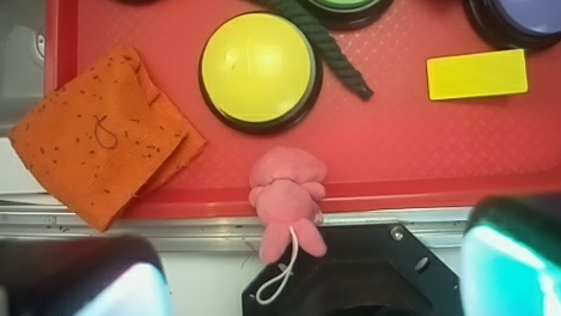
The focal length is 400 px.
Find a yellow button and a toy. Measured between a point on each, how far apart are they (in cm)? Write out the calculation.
Yellow button: at (260, 66), depth ≈ 25.7 cm
Toy: at (290, 199), depth ≈ 24.1 cm
Gap across the image ≈ 8.6 cm
Depth gap = 25.7 - 24.1 = 1.6 cm
Distance = √(gap across the image² + depth gap²) = √(8.6² + 1.6²) = 8.7 cm
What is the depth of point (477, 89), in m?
0.284
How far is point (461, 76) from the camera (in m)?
0.287
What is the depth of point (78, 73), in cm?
28.7
